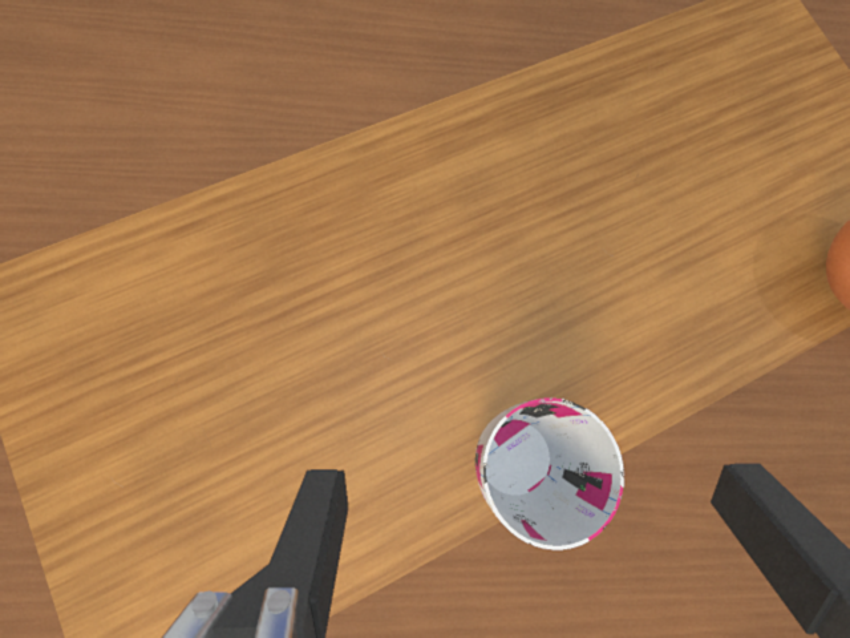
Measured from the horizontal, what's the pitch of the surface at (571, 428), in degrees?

81

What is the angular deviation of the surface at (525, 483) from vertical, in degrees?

90

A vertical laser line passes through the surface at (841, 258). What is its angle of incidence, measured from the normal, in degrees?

77

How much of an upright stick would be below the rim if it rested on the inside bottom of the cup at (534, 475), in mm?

64

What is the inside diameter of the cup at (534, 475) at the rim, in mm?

62

